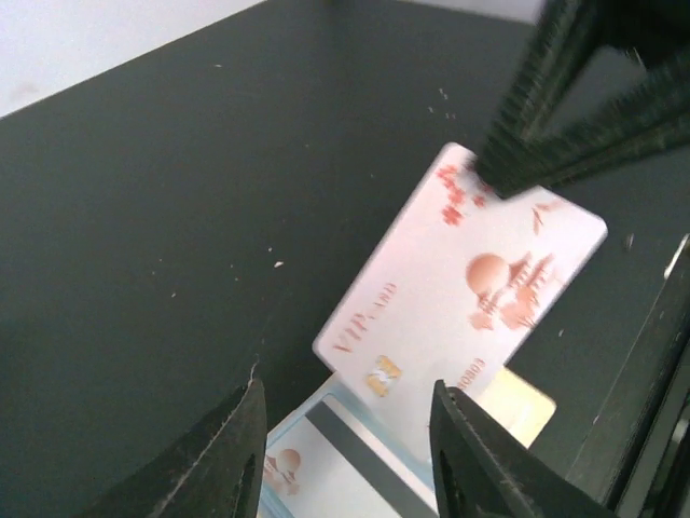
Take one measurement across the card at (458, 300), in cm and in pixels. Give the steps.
Real size ≈ 5.4 cm
Opposite edges: (380, 242), (518, 345)
Apparent size = √((518 − 380)² + (345 − 242)²) = 172 px
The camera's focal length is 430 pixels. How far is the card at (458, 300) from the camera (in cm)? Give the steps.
Distance from the camera = focal length × real size / apparent size = 430 × 5.4 / 172 = 13.5 cm
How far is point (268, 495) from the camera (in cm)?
20.5
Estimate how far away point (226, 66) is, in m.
0.561
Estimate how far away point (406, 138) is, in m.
0.409
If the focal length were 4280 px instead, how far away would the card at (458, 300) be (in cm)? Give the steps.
Distance from the camera = focal length × real size / apparent size = 4280 × 5.4 / 172 = 134.4 cm
